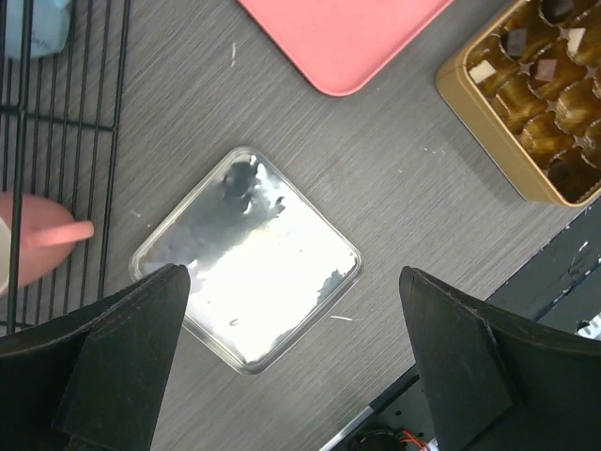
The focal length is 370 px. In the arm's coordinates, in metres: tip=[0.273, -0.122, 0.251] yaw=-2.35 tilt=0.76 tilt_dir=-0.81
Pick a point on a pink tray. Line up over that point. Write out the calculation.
Pink tray: pixel (339, 41)
Where the gripper would land: (288, 219)
Offset right in the image ≈ 0.049 m
Offset up in the image ≈ 0.175 m
Image right, in the arm's axes = (cos(yaw), sin(yaw)) = (cos(-2.35), sin(-2.35)) = (-0.703, -0.711)
Image up, in the arm's axes = (-sin(yaw), cos(yaw)) = (0.711, -0.703)
Move = offset right × image right + offset up × image up = 0.049 × (-0.703, -0.711) + 0.175 × (0.711, -0.703) = (0.090, -0.158) m
Goal = tip + move = (0.273, -0.122) + (0.090, -0.158) = (0.363, -0.280) m
Length of the move = √(0.090² + (-0.158)²) = 0.182 m
Lined up before moving (within 0.02 m)? 0.182 ≥ 0.02, so no
